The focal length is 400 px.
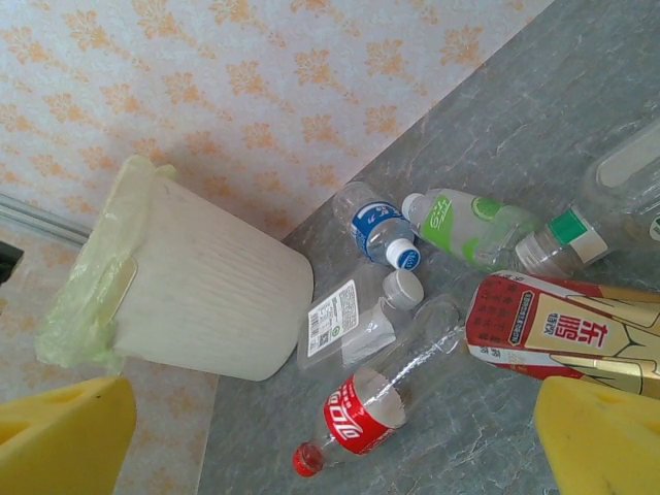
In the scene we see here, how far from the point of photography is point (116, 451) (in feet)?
0.284

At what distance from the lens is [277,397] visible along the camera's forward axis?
0.570 m

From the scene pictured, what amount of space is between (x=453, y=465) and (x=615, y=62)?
1.224ft

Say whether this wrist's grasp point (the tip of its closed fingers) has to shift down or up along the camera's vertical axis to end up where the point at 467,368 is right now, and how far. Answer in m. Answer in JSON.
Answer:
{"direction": "down", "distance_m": 0.072}

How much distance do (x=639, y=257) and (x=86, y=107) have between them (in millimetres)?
689

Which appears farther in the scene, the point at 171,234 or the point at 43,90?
the point at 43,90

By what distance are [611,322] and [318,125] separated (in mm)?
476

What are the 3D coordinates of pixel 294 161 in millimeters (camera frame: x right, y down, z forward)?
(-64, -134, 655)

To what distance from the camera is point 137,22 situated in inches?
19.32

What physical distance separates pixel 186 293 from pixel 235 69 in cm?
30.1

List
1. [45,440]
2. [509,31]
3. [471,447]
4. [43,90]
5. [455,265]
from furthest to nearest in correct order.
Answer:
[43,90], [509,31], [455,265], [471,447], [45,440]

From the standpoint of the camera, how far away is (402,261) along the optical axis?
41.5cm

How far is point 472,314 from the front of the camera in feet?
0.929

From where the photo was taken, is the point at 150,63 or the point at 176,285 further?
the point at 150,63

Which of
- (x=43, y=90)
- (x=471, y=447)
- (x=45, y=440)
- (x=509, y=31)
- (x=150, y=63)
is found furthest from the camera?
(x=43, y=90)

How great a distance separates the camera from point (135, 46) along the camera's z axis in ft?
1.691

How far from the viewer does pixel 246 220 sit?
772mm

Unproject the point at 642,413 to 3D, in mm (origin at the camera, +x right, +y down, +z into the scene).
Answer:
(56, 30, 72)

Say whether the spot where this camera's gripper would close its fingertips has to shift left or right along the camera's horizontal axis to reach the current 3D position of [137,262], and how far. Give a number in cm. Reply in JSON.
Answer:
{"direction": "left", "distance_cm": 22.2}

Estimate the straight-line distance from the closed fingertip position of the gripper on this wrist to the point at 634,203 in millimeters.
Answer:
242

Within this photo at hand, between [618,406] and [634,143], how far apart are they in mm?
244

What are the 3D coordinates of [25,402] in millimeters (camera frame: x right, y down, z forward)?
(-59, 30, 77)

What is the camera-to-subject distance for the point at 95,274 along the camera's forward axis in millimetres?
429

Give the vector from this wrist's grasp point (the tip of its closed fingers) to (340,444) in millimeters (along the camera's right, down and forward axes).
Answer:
(6, 145, 266)

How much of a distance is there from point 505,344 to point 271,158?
49.2cm

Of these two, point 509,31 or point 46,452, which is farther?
point 509,31

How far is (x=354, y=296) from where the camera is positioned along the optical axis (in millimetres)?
433
